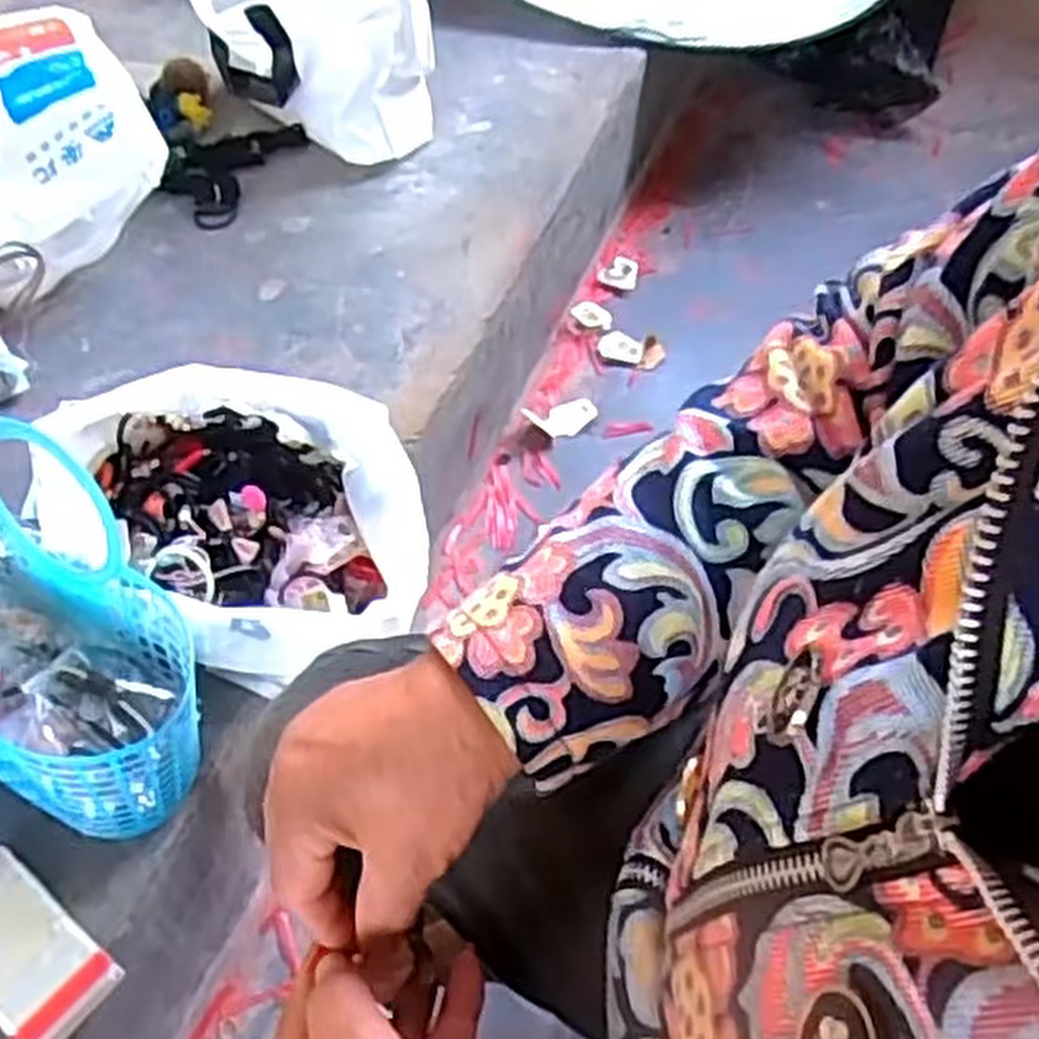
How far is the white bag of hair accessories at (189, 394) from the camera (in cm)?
75.8
